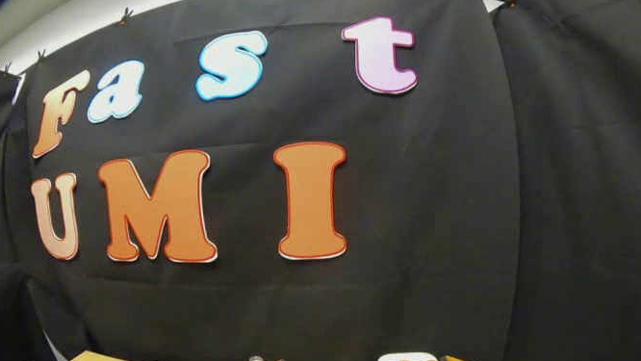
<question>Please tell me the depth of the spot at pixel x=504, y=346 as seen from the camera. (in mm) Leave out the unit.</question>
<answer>602</answer>
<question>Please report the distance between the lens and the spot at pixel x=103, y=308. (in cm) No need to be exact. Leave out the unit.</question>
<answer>73</answer>
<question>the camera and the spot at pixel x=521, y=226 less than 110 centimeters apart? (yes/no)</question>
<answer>yes</answer>
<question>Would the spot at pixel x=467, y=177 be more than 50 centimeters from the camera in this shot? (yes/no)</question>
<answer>yes</answer>
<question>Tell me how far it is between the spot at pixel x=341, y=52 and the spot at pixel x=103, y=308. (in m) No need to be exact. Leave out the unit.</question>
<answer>1.12</answer>
